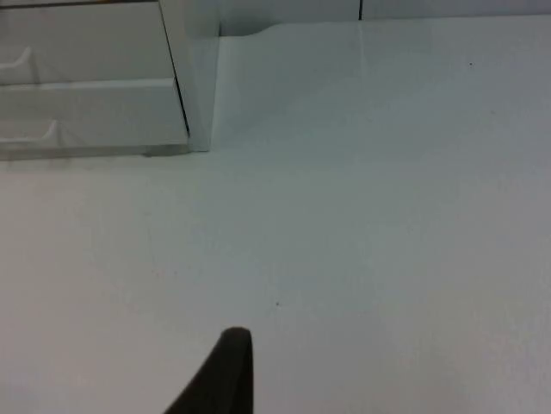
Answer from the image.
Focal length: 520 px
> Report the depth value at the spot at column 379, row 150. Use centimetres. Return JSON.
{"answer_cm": 55.5}
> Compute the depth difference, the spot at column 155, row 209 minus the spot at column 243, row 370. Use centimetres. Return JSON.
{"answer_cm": 42.8}
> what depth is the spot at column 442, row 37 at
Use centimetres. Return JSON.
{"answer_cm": 67.4}
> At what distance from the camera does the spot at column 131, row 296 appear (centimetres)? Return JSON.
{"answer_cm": 46.1}
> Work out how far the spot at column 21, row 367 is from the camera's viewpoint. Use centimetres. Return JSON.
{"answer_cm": 42.5}
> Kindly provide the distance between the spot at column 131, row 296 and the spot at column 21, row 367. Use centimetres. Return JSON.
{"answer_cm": 10.0}
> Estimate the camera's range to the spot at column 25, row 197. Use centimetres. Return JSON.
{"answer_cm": 53.9}
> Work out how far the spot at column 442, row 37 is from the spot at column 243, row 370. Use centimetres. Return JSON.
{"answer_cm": 67.4}
